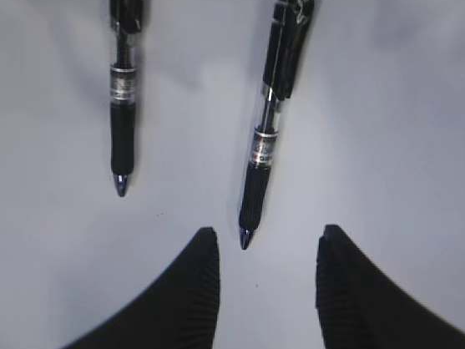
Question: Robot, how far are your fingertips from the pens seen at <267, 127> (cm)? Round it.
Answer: 8 cm.

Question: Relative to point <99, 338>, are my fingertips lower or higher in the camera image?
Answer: Higher.

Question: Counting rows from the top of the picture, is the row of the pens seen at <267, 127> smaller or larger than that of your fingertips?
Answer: Smaller.

